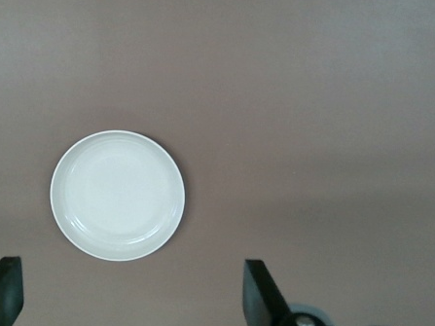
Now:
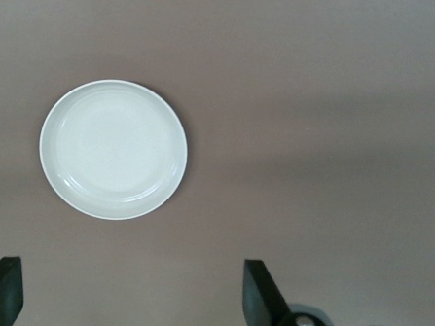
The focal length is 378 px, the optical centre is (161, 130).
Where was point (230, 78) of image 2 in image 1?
[221, 128]
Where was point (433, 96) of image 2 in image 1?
[405, 142]
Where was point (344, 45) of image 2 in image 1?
[321, 97]
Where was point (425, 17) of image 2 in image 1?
[390, 72]
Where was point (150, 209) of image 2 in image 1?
[151, 251]
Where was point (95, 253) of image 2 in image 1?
[100, 295]
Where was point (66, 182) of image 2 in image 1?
[74, 225]
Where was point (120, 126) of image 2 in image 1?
[123, 172]
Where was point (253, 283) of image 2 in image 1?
on the gripper
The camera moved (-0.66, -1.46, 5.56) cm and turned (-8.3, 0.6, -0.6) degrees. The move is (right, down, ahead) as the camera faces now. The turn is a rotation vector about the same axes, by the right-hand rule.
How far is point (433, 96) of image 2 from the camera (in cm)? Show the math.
Same point in image 1: (405, 142)
Lens distortion: small
Without the rotation = (405, 142) rotated by (8.3, -0.6, 0.6) degrees = (401, 90)
Shift in x = 401 - 433 = -32 px
Pixels from centre = 401 - 161 = 240 px
Depth = (focal length · move right - pixels from centre · move ahead) / shift = (378 · (-0.66) - 240 · 5.56) / (-32) = (-249.48 - 1334.4) / (-32) = -1583.88 / (-32) = 49.5 cm
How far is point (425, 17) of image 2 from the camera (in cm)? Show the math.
Same point in image 1: (390, 72)
Lens distortion: too large to triangulate
Estimated depth ≈ 46.8 cm
